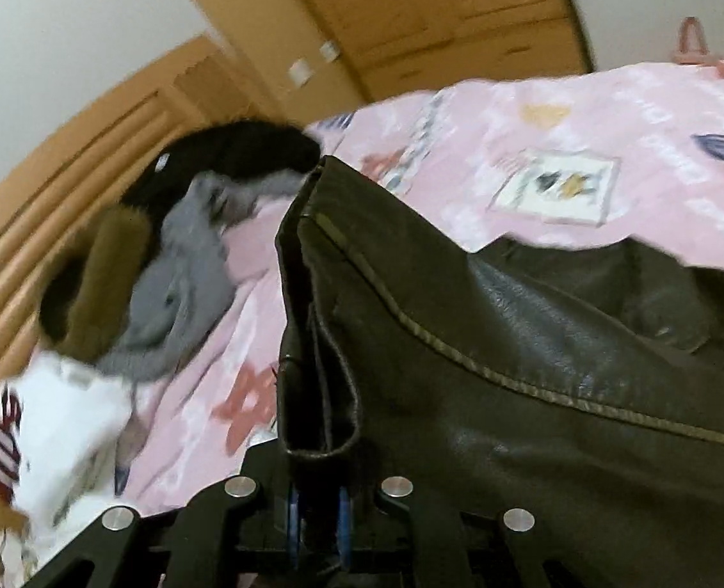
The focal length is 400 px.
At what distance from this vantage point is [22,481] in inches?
14.41

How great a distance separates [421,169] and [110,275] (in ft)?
1.968

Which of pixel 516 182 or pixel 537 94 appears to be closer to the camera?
pixel 516 182

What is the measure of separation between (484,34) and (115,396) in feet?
5.395

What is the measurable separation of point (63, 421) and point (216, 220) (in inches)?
18.45

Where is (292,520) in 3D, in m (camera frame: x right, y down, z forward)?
(-0.014, 0.047, 0.072)

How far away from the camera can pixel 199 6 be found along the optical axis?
3.559 ft

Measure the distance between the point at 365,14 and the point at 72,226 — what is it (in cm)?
137.9

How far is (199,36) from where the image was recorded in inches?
43.22

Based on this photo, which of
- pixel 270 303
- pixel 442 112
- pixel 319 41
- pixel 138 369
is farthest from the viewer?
pixel 319 41

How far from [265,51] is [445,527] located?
1.599m

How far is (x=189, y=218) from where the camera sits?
25.55 inches

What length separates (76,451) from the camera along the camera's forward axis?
41.0cm

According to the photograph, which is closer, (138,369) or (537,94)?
(138,369)

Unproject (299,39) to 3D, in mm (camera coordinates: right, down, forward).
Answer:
(-233, -1086, 1416)

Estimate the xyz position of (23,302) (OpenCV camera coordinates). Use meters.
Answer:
(-0.759, 0.007, 0.653)

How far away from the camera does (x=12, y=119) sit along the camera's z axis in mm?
671

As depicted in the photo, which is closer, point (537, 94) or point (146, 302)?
point (146, 302)

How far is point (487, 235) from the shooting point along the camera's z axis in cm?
53.5

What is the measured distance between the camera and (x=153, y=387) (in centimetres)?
55.9

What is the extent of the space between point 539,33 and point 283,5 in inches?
41.52

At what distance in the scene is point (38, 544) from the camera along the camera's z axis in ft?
1.375

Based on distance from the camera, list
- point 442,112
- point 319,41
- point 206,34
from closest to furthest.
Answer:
point 442,112
point 206,34
point 319,41
